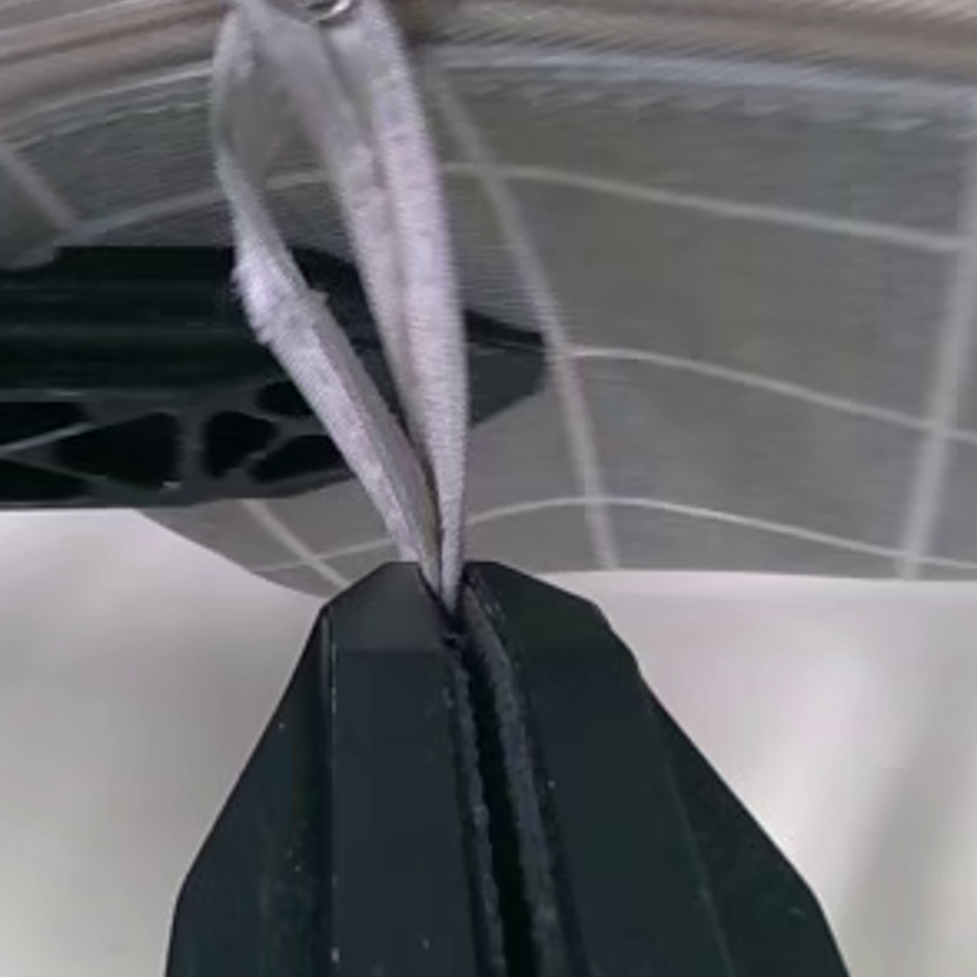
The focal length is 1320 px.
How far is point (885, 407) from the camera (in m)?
0.13
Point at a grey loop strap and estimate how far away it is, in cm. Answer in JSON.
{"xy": [307, 54], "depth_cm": 9.0}
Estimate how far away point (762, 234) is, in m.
0.11
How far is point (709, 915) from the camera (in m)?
0.06
